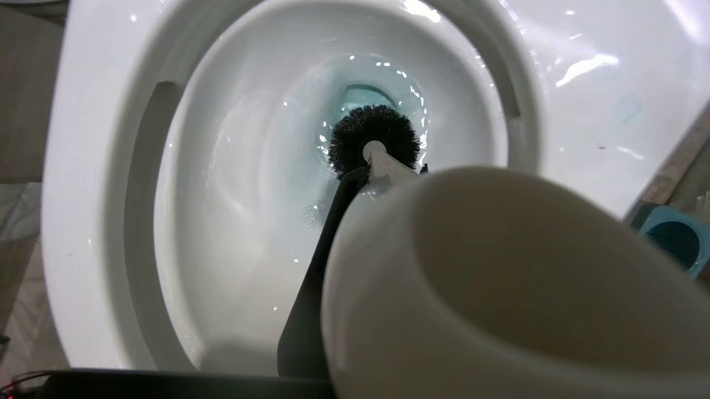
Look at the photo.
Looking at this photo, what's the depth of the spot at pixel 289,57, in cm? 32.3
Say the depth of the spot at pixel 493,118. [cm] 27.9
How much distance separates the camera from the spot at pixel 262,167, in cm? 36.8
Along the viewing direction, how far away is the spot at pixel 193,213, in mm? 326
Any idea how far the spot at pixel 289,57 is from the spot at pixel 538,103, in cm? 21.5
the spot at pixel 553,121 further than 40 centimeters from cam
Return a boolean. false
